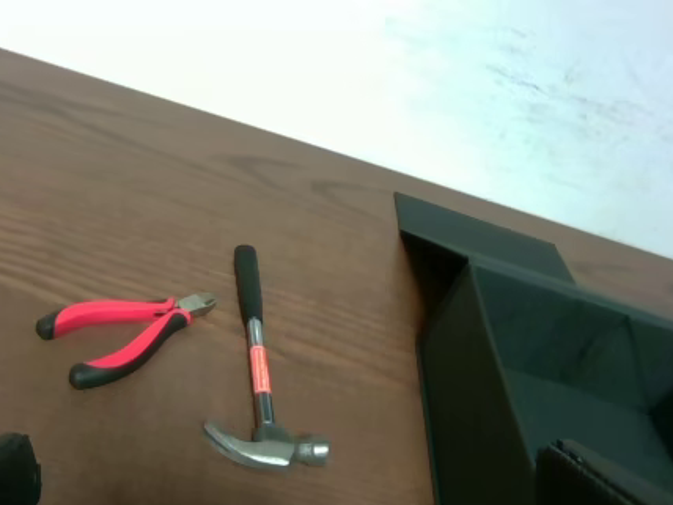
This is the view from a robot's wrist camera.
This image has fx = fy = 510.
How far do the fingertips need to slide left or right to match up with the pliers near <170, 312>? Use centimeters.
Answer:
7.3 centimeters left
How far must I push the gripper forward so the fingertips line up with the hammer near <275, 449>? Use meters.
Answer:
0.131 meters
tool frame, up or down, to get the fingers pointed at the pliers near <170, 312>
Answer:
down
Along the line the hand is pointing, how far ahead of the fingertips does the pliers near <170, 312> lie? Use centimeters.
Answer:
20.6 centimeters
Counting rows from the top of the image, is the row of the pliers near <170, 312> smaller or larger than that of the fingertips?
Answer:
smaller
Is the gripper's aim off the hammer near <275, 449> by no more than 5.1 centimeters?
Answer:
nope
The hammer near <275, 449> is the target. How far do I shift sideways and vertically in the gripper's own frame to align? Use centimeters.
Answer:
0.6 centimeters left; 12.2 centimeters down
